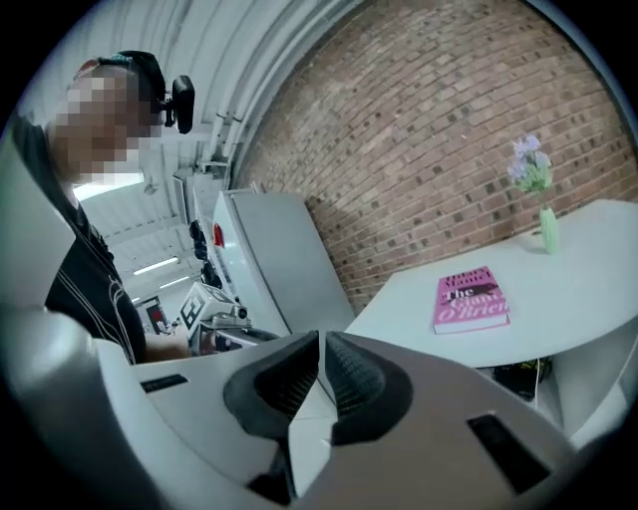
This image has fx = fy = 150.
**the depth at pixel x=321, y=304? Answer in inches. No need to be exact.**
About 37 in.

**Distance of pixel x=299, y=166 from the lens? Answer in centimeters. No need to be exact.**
About 112 cm.

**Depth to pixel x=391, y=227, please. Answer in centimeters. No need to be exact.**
Its depth is about 81 cm.

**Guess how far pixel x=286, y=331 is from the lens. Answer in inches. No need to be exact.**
It's about 29 in away.

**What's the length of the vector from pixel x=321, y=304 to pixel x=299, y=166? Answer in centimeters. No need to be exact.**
Approximately 107 cm.

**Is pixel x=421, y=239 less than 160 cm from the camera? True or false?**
true

